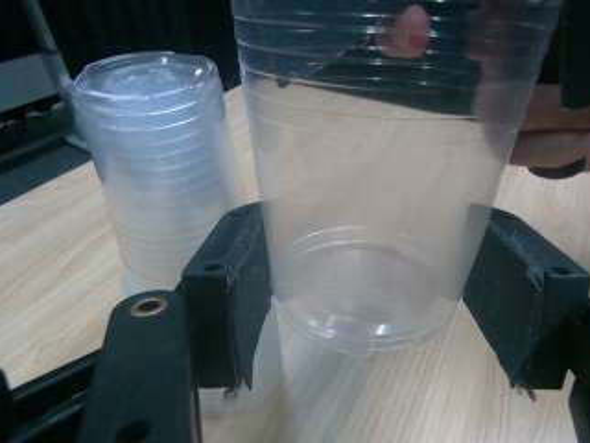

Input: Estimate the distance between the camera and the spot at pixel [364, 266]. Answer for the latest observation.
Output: Around 8.0 cm.
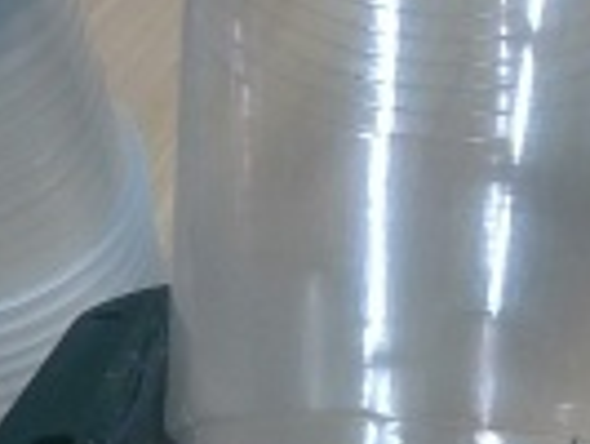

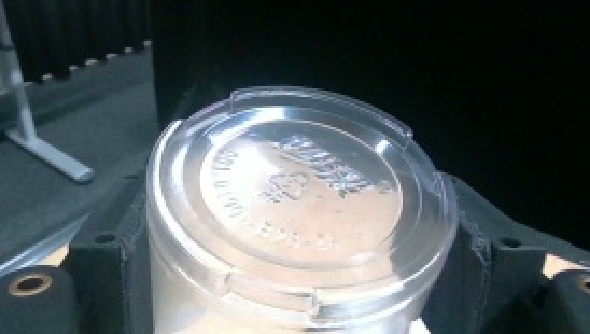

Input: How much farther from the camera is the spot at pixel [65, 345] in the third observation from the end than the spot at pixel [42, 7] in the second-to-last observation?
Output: 12.8 cm.
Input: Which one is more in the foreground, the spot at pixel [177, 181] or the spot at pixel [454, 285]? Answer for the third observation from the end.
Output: The spot at pixel [454, 285].
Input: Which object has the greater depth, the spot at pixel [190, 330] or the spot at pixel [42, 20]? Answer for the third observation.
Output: The spot at pixel [42, 20].
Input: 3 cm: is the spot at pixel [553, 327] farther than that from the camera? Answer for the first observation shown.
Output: Yes.
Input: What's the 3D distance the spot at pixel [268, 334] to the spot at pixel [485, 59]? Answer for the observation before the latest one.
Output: Around 2.8 cm.
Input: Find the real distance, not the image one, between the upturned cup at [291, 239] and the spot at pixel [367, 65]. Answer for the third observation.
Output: Around 112.5 cm.
